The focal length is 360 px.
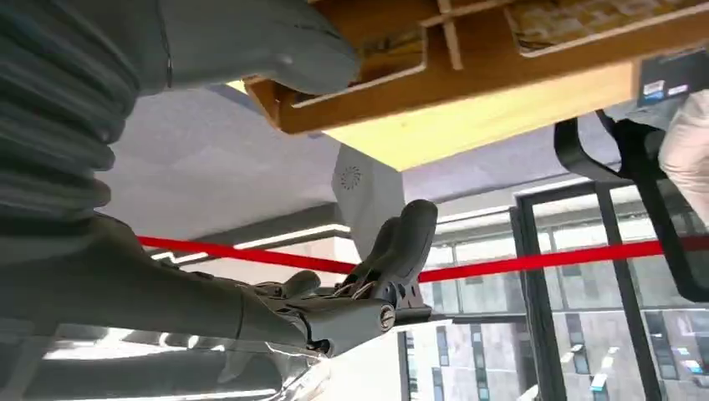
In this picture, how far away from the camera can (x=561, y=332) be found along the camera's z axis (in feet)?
9.19

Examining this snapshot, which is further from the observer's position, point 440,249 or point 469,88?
point 440,249

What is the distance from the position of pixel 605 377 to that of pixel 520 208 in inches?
54.13

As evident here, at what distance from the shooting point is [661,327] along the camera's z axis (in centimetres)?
243.6

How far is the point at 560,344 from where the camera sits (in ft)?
9.13

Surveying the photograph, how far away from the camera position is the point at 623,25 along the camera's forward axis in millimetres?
111

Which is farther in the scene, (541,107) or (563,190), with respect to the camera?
(563,190)

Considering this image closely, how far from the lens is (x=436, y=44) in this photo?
16.9 cm

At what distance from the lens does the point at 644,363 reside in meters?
2.44

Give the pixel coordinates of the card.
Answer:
(585, 17)

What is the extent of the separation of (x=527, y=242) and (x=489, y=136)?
286.3 centimetres

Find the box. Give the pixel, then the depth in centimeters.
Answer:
(468,79), 16.0 centimeters

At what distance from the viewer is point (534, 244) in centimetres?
304.1

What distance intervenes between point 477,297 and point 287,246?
1.79 m

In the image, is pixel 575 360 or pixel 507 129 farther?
pixel 575 360

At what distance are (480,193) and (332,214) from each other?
4.265ft

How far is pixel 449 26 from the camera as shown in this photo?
0.484ft

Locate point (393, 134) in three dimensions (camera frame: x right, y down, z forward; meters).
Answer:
(0.052, -0.094, 0.495)

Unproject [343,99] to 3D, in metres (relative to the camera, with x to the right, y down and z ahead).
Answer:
(-0.006, -0.052, 0.181)
